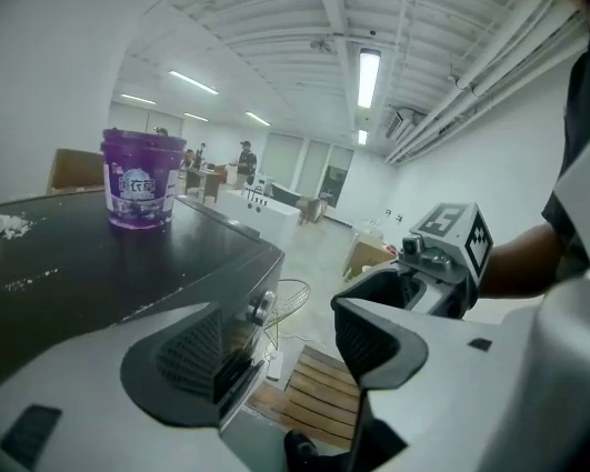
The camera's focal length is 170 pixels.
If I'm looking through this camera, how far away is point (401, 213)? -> 3.11 metres
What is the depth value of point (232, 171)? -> 3.83 metres
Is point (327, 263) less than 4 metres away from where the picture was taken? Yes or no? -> yes
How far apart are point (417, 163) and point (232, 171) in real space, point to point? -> 4.23 metres
